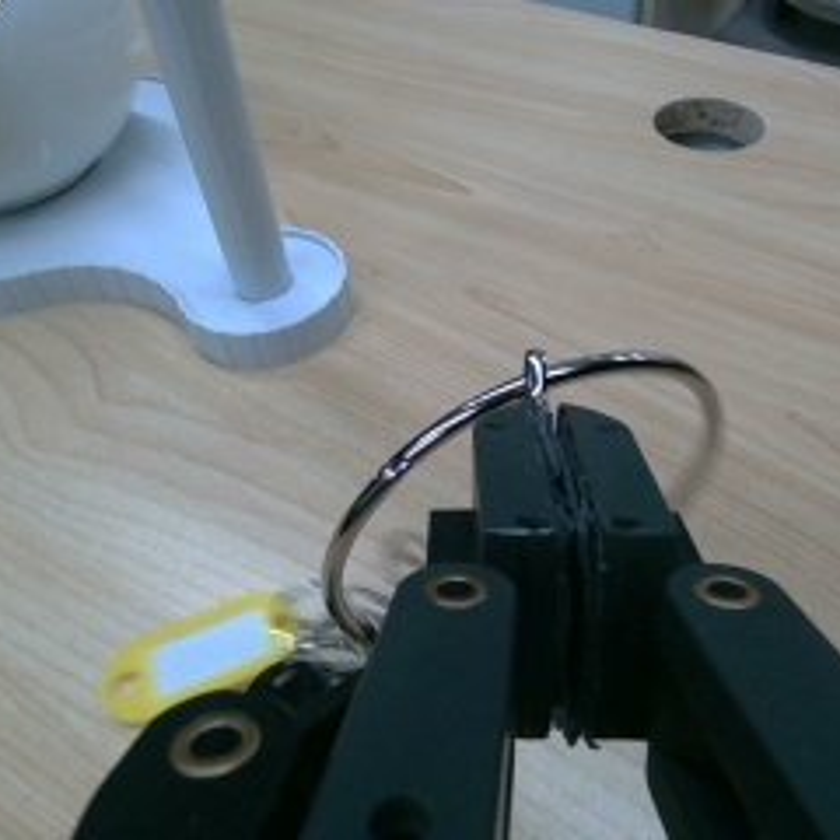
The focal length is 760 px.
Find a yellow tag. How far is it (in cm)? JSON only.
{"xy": [204, 656], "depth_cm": 18.6}
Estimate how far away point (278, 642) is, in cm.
18.9
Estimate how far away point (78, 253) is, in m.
0.275
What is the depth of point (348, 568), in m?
0.201
